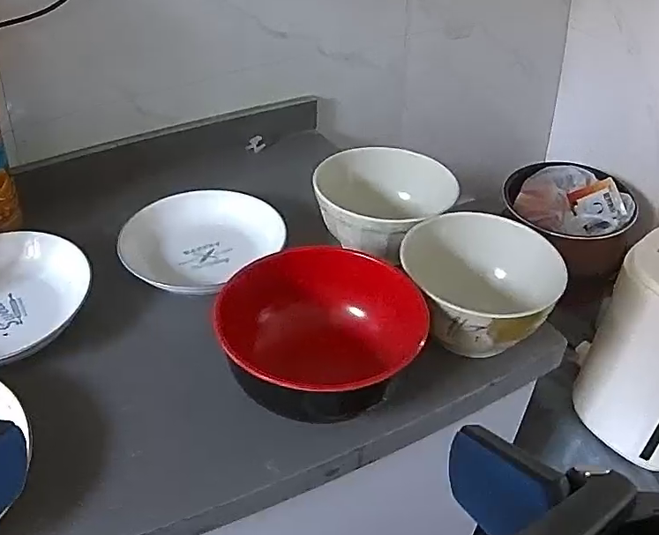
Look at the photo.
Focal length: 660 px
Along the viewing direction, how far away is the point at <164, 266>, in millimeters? ~668 millimeters
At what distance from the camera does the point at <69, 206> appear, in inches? ~30.1 inches
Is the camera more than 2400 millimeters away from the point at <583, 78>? no
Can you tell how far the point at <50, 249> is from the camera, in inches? ~25.4 inches
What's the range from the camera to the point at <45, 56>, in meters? ~0.692 meters
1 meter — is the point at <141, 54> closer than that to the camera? yes
